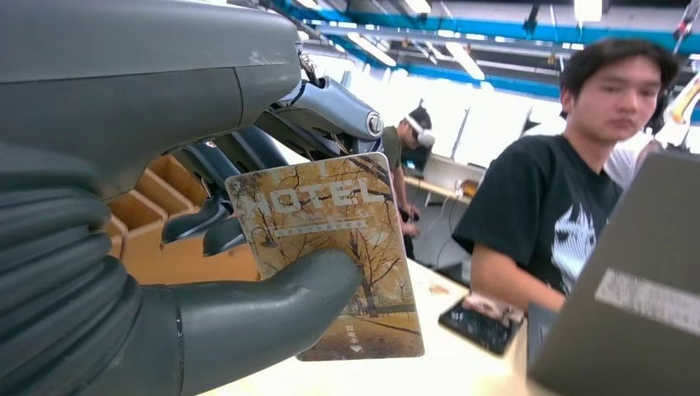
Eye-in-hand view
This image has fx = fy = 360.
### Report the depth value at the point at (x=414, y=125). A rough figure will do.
2.1 meters

